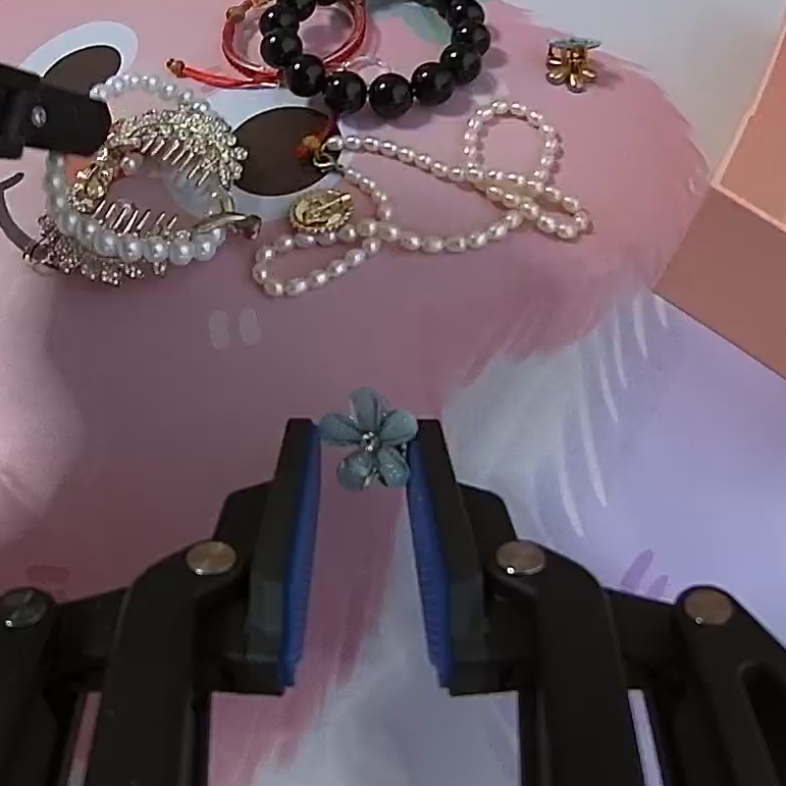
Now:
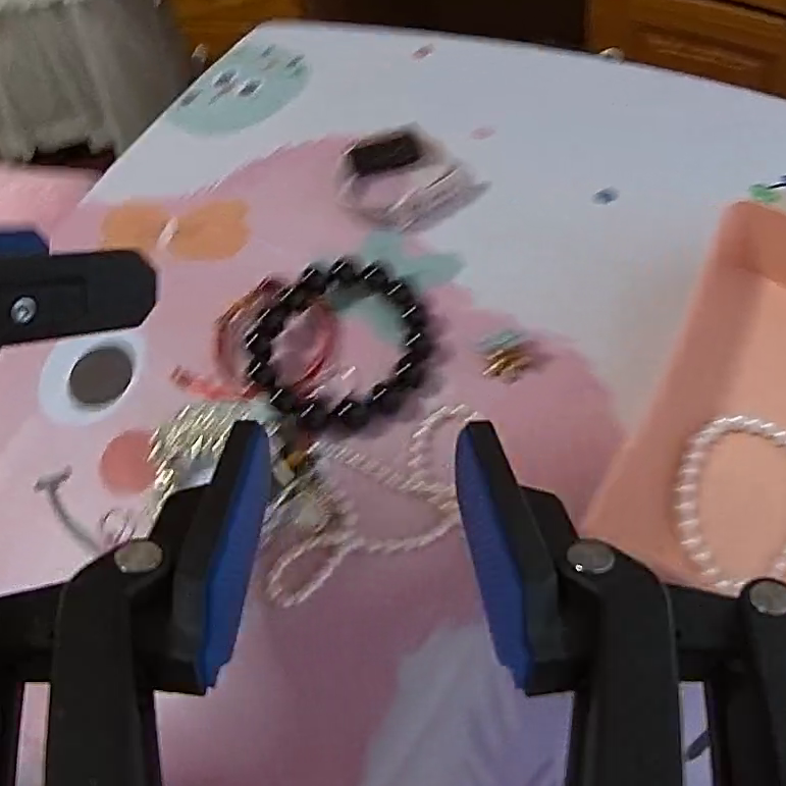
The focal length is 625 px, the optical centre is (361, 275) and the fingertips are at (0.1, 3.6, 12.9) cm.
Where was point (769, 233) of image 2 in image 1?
out of view
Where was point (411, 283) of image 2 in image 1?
out of view
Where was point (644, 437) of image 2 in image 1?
[731, 172]
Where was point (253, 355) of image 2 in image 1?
[268, 32]
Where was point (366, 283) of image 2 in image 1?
out of view
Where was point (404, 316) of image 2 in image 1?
[448, 16]
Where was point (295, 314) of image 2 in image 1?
[320, 7]
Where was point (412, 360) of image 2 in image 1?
[458, 51]
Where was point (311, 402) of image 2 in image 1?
[337, 76]
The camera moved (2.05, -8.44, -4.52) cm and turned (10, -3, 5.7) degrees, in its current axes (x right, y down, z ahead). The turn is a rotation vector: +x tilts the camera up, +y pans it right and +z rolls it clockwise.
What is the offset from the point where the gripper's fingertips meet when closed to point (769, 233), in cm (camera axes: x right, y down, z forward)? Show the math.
Same point in image 1: out of view, so can't triangulate
Estimated depth ≈ 25.5 cm
Right of the camera ≈ 19.7 cm
Down from the camera ≈ -2.0 cm
Offset = (right, down, depth) - fingertips = (19.7, -2.0, 25.5) - (0.1, 3.6, 12.9) = (19.6, -5.6, 12.6) cm
Between the fingers? no
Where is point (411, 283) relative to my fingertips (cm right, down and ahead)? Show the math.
Same point in image 1: out of view, so can't triangulate
Estimated depth ≈ 29.5 cm
Right of the camera = (x - centre x) * depth / focal length = (411 - 361) * 29.5 / 625 = 2.4 cm
Down from the camera = (y - centre y) * depth / focal length = (283 - 275) * 29.5 / 625 = 0.4 cm
Offset = (right, down, depth) - fingertips = (2.4, 0.4, 29.5) - (0.1, 3.6, 12.9) = (2.3, -3.2, 16.6) cm
Between the fingers? no
